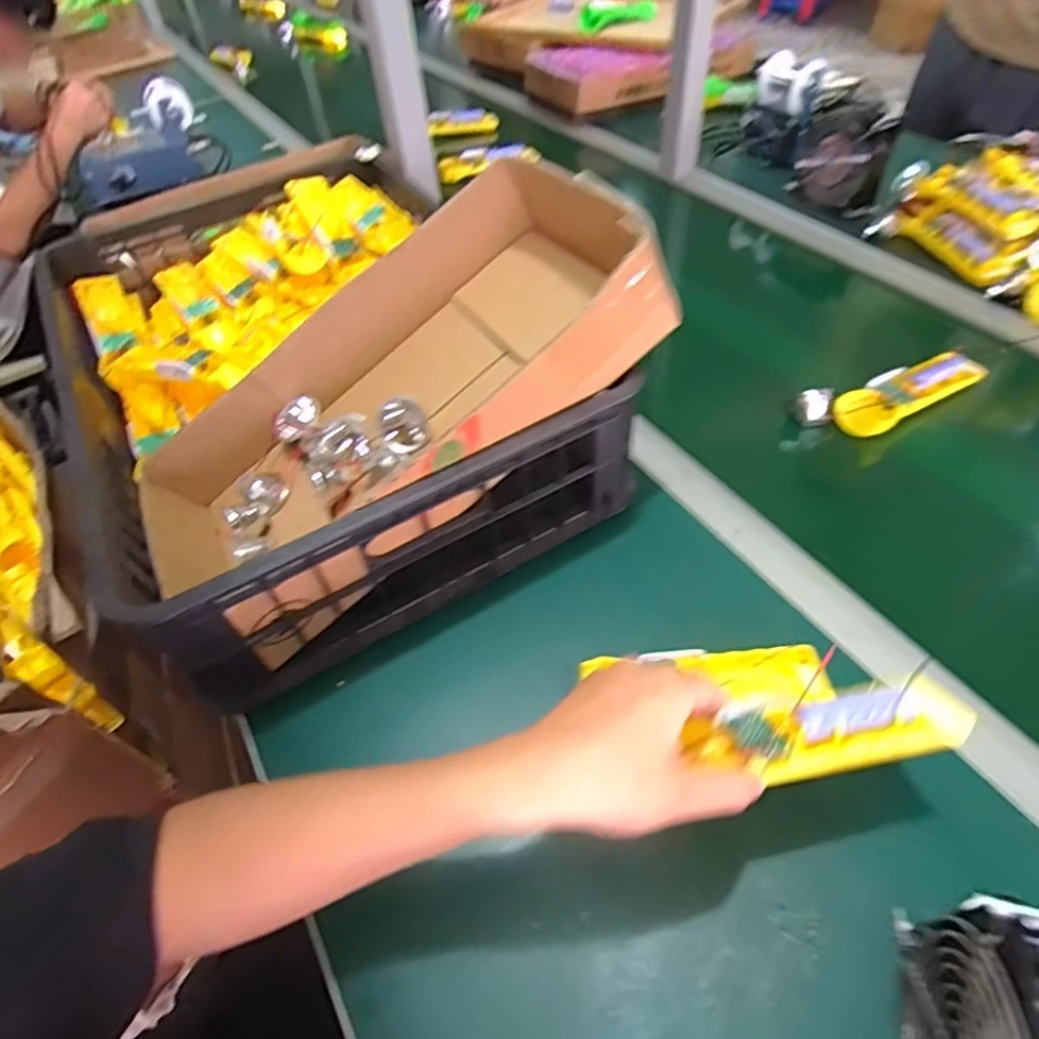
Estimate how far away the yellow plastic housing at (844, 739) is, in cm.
34.5
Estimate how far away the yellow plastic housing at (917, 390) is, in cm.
63.2
